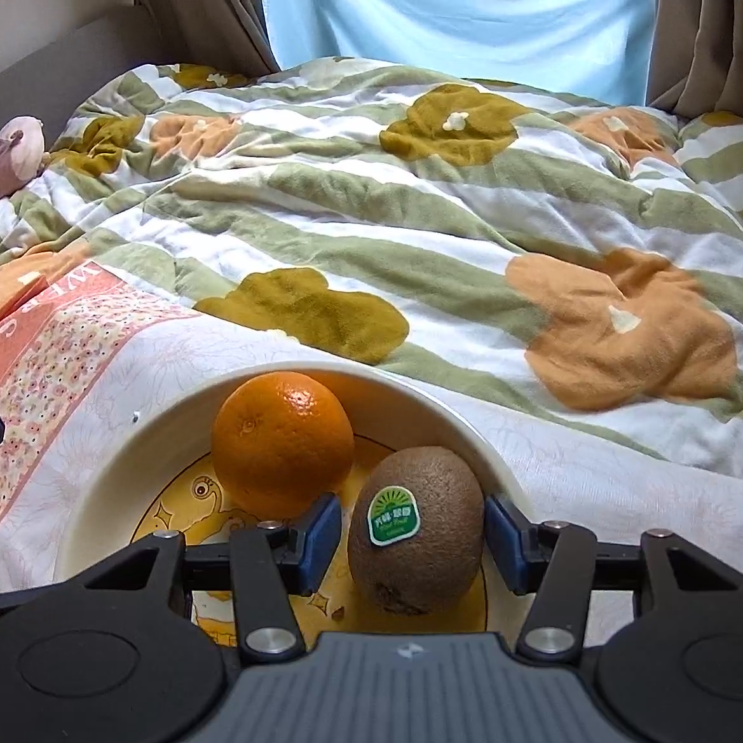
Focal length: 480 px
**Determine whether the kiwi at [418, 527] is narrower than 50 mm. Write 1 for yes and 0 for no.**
1

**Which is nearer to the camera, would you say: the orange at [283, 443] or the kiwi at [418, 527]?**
Of the orange at [283, 443] and the kiwi at [418, 527], the one in front from the camera's view is the kiwi.

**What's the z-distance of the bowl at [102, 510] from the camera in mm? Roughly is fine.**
The bowl at [102, 510] has a depth from the camera of 179 mm.

